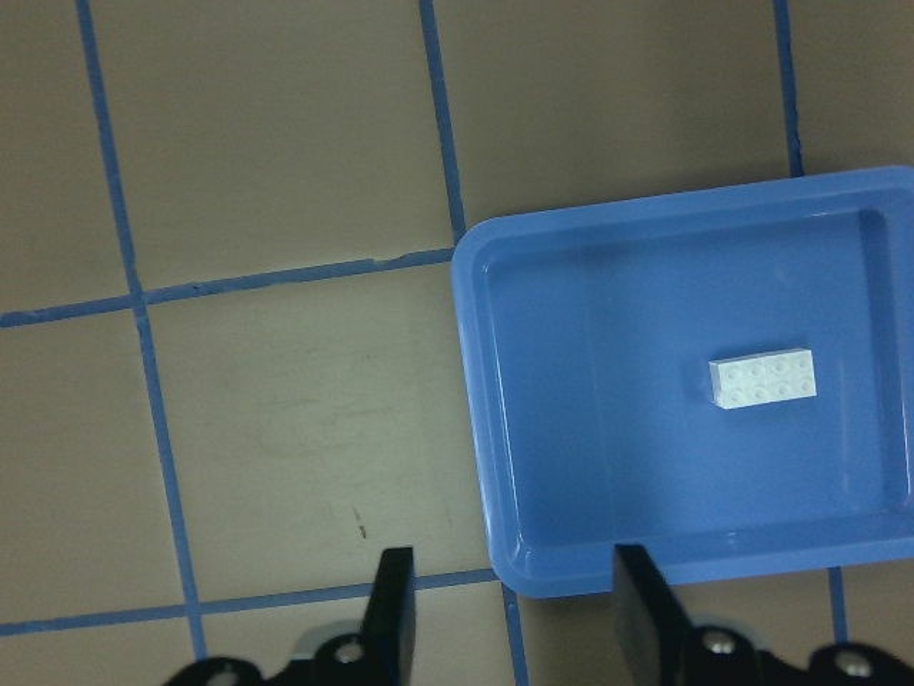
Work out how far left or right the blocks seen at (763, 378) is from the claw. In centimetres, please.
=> 19.3 centimetres right
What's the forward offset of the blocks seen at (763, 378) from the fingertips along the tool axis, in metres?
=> 0.297 metres
